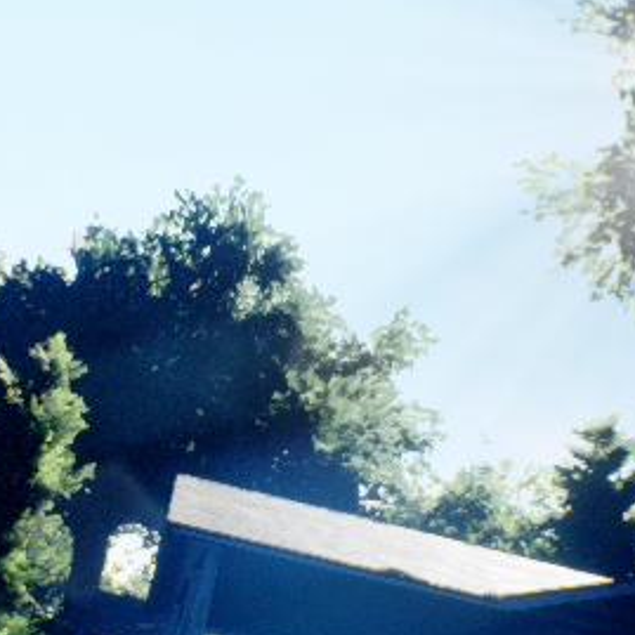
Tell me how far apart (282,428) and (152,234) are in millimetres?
20544

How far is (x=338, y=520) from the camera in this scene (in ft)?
46.6

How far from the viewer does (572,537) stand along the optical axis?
4613cm

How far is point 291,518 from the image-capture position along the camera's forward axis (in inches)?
498

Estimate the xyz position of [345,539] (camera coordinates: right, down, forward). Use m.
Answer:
(0.43, 3.54, 11.68)

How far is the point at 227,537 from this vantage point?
9266mm

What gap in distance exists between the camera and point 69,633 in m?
47.1

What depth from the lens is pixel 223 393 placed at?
53.6 metres

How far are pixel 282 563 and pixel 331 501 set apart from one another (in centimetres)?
4173

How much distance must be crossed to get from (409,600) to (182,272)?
50.1 metres

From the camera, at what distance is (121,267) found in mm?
55783

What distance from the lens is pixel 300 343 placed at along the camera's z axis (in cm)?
5543

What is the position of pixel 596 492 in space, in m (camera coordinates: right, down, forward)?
(17.06, 11.11, 47.93)

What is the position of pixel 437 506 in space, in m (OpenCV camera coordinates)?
(8.88, 14.43, 56.65)

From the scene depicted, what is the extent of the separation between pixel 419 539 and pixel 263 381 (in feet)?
136

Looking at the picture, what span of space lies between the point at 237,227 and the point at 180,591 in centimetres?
5018

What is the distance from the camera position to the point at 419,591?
31.7 feet
